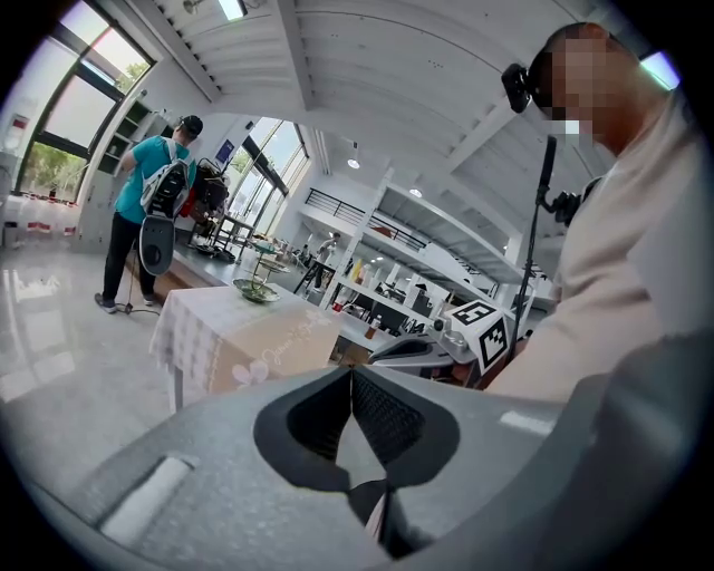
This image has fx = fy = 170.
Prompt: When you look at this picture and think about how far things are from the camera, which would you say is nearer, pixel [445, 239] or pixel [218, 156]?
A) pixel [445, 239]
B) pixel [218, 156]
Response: A) pixel [445, 239]

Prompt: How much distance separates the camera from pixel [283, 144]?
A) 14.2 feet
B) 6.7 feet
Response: A) 14.2 feet

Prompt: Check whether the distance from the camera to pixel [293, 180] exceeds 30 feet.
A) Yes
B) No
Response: B) No

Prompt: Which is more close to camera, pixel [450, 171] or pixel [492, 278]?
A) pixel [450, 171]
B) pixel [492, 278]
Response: A) pixel [450, 171]

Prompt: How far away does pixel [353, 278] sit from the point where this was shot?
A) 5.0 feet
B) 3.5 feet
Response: A) 5.0 feet

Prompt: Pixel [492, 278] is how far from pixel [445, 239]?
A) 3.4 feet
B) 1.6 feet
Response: A) 3.4 feet

